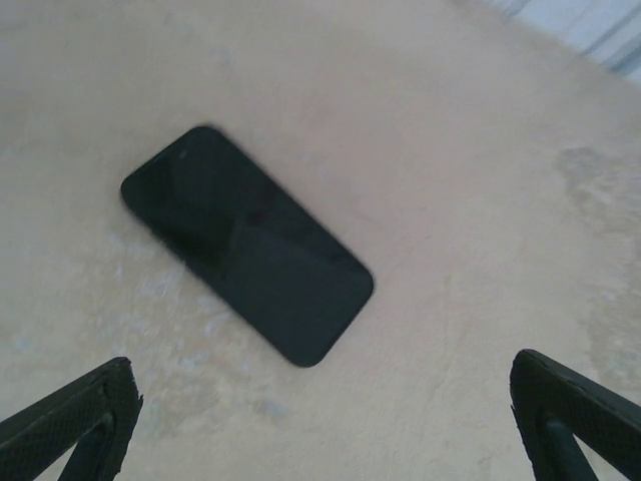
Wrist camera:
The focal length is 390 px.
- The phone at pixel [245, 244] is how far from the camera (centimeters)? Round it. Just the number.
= 23
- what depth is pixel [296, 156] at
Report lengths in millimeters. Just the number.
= 266
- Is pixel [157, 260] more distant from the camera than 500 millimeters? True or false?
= False
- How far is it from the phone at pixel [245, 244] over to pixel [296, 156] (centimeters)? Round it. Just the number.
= 7
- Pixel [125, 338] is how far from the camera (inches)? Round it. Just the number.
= 8
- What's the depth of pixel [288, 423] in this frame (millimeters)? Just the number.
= 212
